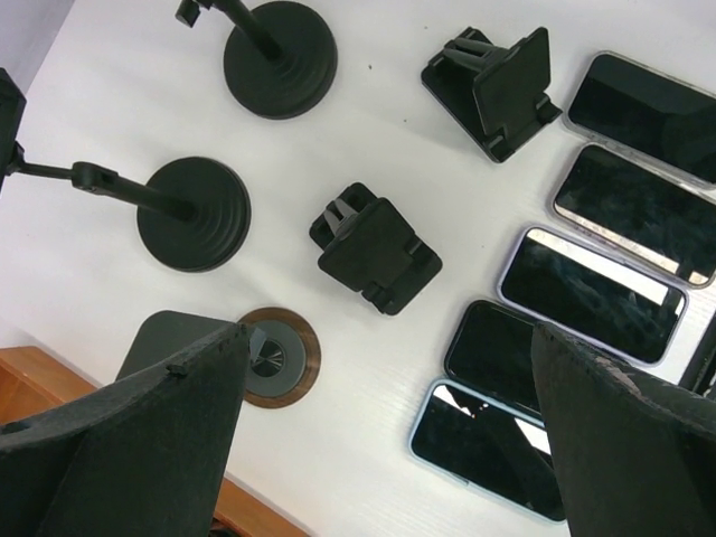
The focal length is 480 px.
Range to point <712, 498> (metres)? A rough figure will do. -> Somewhere near 0.06 metres.
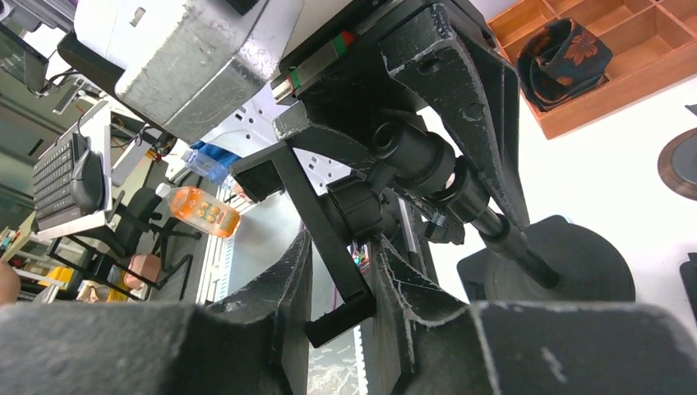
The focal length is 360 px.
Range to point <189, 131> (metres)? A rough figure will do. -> Somewhere near 0.10 metres.
